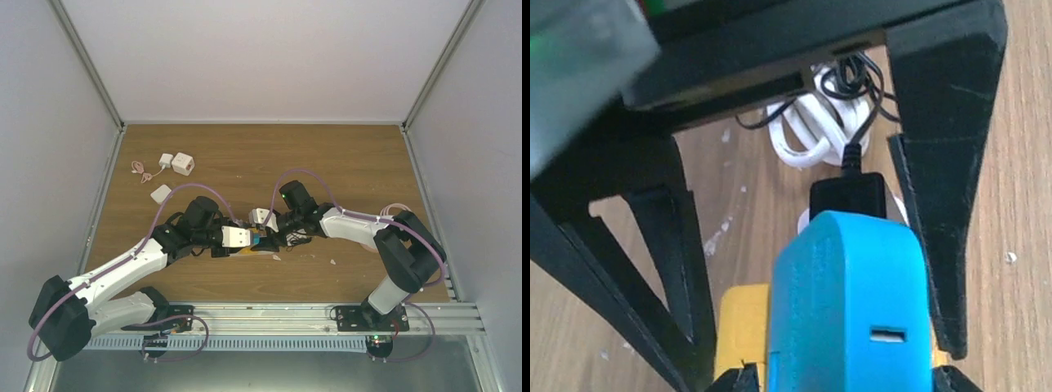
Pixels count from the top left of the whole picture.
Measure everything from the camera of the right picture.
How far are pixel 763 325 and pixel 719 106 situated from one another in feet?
0.205

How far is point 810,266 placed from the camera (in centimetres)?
10.2

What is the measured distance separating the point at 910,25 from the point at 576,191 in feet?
0.271

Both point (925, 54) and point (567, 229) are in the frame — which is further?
point (567, 229)

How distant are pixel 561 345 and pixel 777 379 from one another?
222 mm

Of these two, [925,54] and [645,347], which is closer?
[925,54]

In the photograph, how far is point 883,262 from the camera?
85mm

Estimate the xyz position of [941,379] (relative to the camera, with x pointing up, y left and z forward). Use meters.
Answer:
(-0.032, -0.026, 0.081)

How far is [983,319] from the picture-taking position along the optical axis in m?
0.201

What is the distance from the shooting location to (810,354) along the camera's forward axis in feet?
0.306

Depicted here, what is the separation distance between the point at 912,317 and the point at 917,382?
11 mm

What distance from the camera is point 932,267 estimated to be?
0.331 ft

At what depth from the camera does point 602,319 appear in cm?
28.3

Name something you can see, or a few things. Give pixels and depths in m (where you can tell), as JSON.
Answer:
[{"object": "blue extension socket", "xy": [846, 342], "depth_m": 0.079}, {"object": "coiled white cord", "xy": [809, 135]}, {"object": "black plug", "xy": [852, 188], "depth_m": 0.158}]

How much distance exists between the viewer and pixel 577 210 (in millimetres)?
116

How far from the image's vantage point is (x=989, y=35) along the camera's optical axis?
0.076m

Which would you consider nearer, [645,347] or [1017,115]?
[645,347]

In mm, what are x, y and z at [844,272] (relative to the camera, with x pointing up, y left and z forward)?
(-13, -9, 84)
